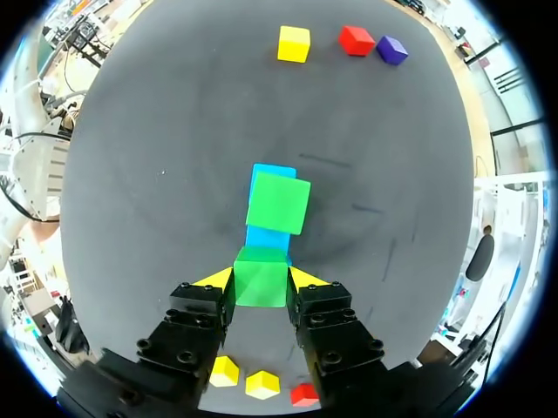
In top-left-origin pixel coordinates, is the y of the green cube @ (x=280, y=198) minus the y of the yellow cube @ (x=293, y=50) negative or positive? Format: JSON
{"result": "positive"}

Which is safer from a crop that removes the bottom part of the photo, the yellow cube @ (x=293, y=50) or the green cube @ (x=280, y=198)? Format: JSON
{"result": "the yellow cube"}

